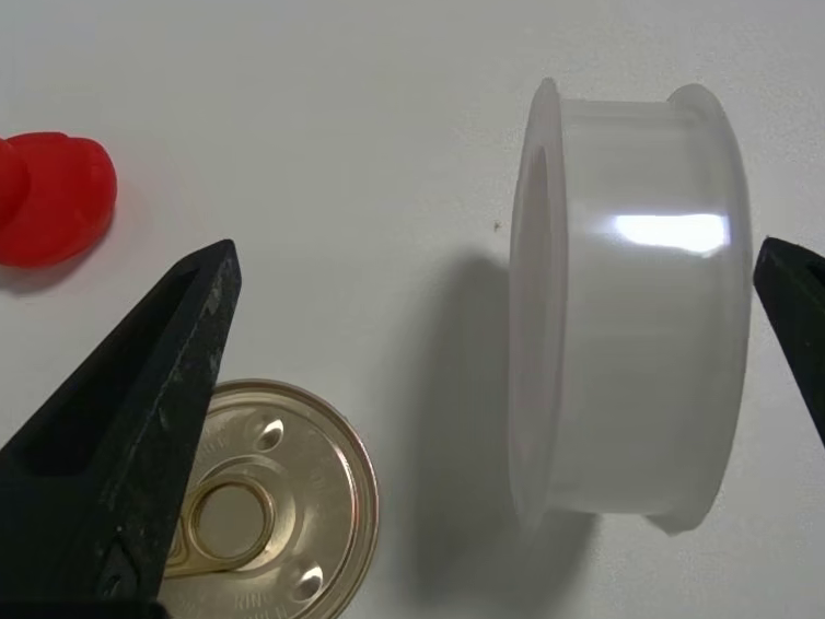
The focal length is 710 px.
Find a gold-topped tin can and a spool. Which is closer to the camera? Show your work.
Gold-topped tin can: at (271, 517), depth ≈ 17.7 cm
Spool: at (631, 319), depth ≈ 12.7 cm
Depths: 12.7 < 17.7
Closer to the camera: spool
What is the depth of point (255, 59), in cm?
26.8
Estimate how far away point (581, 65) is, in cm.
26.9
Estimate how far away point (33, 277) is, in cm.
23.2
